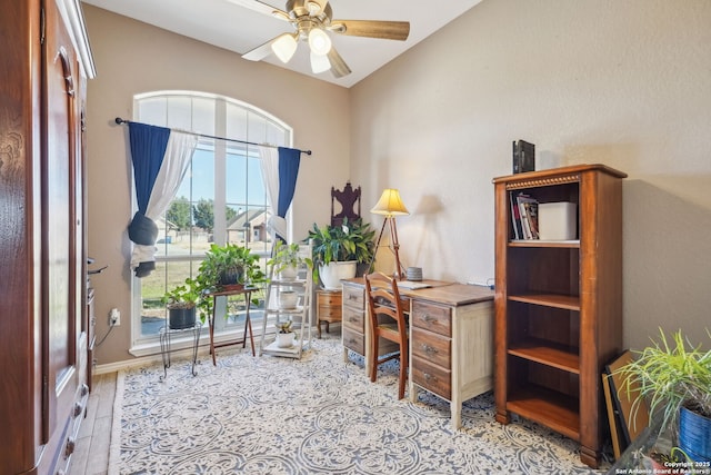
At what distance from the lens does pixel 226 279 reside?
308 cm

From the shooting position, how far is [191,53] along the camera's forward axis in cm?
326

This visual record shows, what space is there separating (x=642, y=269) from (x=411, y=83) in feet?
8.48

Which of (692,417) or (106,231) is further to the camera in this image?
(106,231)

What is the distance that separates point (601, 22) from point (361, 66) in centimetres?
236

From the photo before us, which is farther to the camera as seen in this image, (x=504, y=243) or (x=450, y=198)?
(x=450, y=198)

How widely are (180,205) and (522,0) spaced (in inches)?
137

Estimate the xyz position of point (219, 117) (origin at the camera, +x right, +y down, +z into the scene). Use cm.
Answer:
(-146, -129, 346)

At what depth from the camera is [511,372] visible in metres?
2.17

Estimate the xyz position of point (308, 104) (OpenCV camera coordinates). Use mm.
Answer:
(-589, -1662, 4023)

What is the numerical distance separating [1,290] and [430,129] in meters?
3.14

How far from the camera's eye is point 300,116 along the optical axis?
3961 millimetres

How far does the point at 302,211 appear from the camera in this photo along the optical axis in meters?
4.00

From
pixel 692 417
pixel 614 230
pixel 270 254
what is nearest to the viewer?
pixel 692 417

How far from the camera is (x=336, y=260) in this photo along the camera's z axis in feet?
12.0

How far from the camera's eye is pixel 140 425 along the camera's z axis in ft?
6.86

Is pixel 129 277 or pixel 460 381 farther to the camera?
pixel 129 277

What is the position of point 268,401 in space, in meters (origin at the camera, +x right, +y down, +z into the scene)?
(-0.65, 1.21, 2.39)

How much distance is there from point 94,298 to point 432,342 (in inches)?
113

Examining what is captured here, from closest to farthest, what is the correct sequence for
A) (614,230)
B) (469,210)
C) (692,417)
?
(692,417) → (614,230) → (469,210)

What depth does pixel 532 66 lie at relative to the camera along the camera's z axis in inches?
94.1

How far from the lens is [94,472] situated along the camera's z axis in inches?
67.1

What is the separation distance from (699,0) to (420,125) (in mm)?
1970
